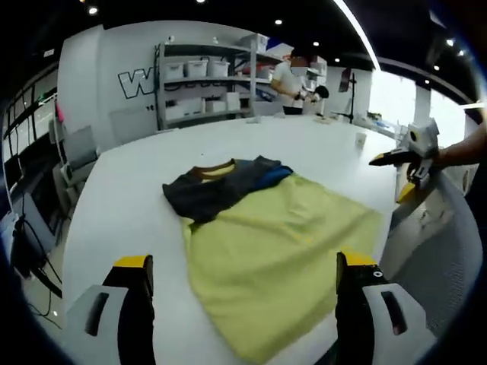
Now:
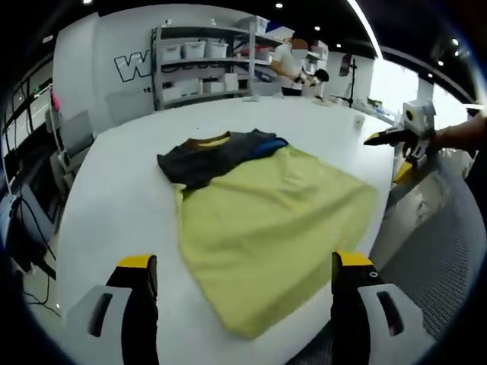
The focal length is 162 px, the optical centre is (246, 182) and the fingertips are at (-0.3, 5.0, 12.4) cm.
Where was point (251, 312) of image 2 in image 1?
[261, 342]
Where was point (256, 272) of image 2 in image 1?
[265, 305]
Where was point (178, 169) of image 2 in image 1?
[184, 201]
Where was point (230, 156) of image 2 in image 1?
[236, 187]
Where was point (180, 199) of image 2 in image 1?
[188, 235]
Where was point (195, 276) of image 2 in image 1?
[205, 309]
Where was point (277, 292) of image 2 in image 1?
[285, 323]
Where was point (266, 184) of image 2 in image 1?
[272, 216]
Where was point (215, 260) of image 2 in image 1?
[225, 294]
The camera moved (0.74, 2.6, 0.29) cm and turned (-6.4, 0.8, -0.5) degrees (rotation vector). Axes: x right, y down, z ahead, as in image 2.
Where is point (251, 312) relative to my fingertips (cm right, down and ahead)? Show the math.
Match in image 1: (261, 342)
Lens distortion: too large to triangulate
Estimated depth ≈ 11.5 cm
Right of the camera ≈ 0.5 cm
Down from the camera ≈ 12.1 cm
Offset = (right, down, depth) - fingertips = (0.5, 12.1, 11.5) - (-0.3, 5.0, 12.4) = (0.8, 7.1, -0.9) cm
Between the fingers? no
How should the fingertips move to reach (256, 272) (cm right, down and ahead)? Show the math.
Match in image 1: (265, 305)
Lens distortion: too large to triangulate
Estimated depth ≈ 15.5 cm
Right of the camera ≈ 1.0 cm
Down from the camera ≈ 9.7 cm
Offset = (right, down, depth) - fingertips = (1.0, 9.7, 15.5) - (-0.3, 5.0, 12.4) = (1.3, 4.7, 3.1) cm
Between the fingers? no
